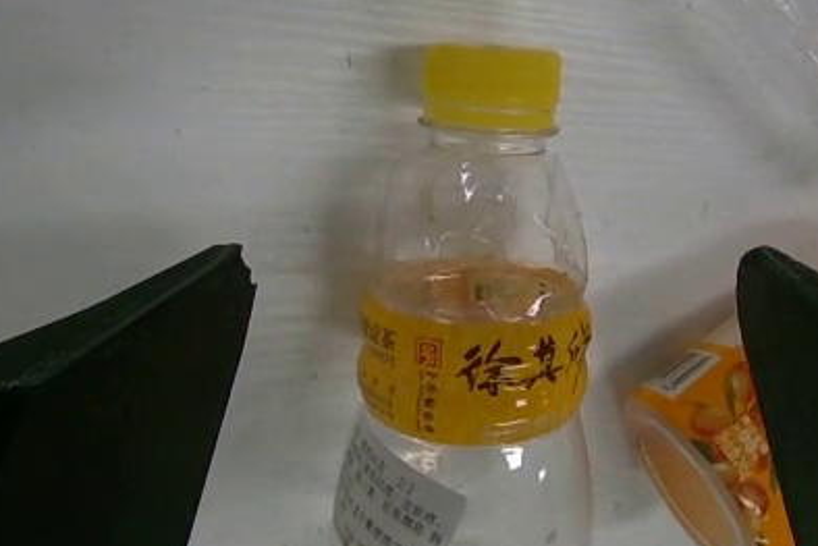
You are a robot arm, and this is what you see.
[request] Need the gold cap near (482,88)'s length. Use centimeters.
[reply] 3.2 cm
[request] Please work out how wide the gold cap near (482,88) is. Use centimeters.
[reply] 1.9 cm
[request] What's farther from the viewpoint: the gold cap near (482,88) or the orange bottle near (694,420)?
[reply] the orange bottle
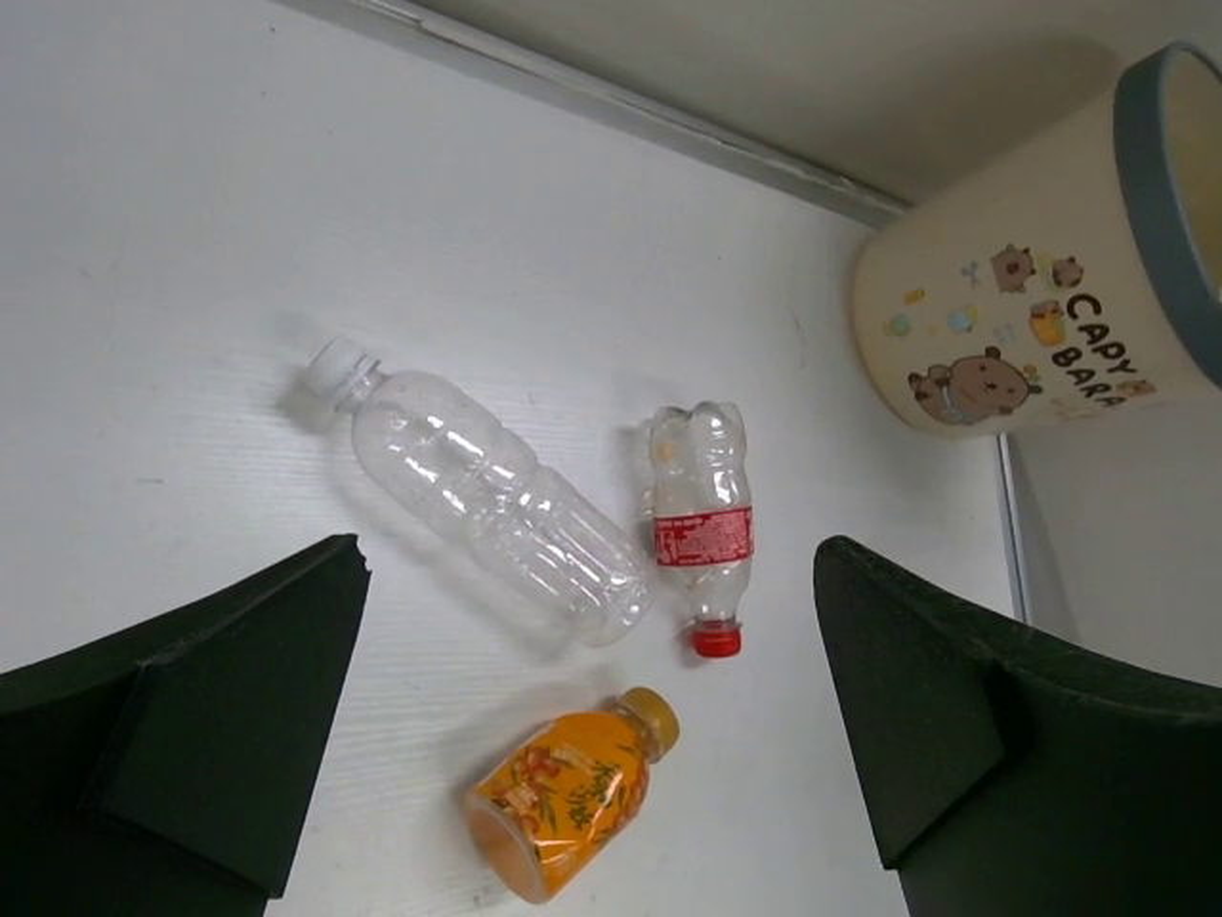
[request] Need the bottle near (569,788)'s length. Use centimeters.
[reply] 12.1 cm
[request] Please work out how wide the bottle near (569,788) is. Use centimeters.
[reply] 6.3 cm
